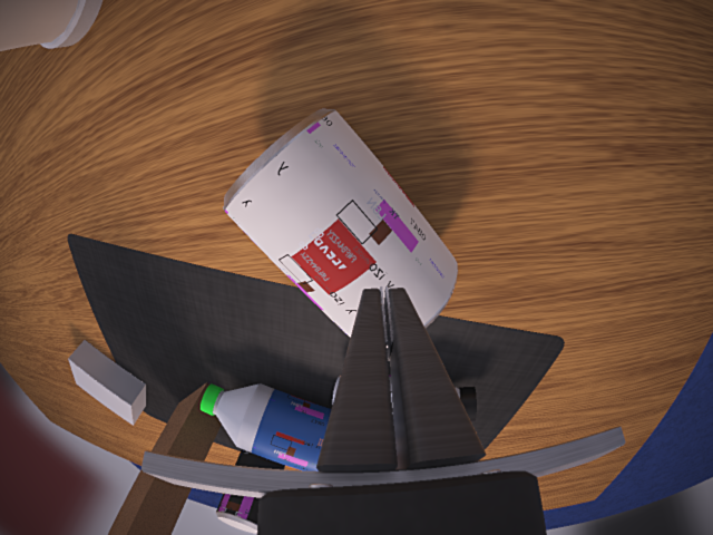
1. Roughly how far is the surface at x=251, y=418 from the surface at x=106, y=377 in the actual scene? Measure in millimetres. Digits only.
264
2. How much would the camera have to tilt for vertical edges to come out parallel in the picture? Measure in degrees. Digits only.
57
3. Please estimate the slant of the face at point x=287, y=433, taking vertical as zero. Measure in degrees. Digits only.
31
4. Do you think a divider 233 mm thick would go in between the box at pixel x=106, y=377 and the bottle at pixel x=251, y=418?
Nope.
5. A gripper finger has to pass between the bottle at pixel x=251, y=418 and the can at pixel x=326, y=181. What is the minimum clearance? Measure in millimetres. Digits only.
134
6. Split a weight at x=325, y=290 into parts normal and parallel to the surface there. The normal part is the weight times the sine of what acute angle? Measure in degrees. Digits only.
75
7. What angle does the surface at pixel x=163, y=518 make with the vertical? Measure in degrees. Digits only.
0
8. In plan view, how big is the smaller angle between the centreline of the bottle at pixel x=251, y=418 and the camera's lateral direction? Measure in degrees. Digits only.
18
